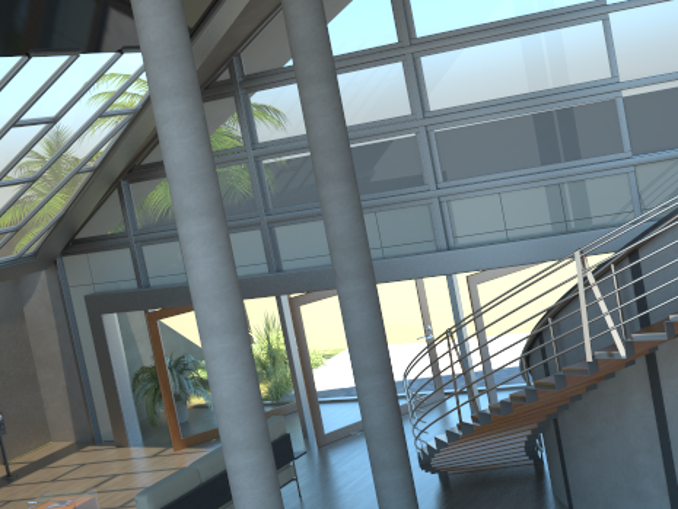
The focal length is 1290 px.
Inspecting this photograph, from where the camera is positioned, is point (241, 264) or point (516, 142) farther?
point (241, 264)

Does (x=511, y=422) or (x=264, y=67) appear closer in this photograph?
(x=511, y=422)

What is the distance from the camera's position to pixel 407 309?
58.3 feet

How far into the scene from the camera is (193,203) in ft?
32.6

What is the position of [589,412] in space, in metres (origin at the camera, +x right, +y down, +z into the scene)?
(2.21, 1.39, 11.26)

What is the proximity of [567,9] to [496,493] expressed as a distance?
5.63 m

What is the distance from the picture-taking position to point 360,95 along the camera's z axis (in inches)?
636

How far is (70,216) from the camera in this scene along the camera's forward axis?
720 inches

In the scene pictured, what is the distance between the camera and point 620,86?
48.2 feet

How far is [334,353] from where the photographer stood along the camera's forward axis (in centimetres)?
1697

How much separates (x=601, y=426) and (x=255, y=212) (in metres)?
7.30

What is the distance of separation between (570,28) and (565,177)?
174 cm

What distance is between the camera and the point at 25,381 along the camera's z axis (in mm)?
20306

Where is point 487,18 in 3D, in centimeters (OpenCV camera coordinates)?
(176, -280, 1524)

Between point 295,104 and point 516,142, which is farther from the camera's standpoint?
point 295,104

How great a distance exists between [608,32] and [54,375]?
1034cm

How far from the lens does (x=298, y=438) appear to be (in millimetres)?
17506

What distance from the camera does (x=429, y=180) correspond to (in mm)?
15857

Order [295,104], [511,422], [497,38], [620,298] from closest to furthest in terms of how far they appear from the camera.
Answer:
[620,298], [511,422], [497,38], [295,104]

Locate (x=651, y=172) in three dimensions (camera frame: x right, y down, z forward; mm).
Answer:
(3615, -947, 14761)

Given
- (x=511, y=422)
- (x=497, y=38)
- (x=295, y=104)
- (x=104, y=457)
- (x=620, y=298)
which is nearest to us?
(x=620, y=298)

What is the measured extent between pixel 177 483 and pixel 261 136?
5745 millimetres

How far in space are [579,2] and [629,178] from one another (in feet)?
6.96
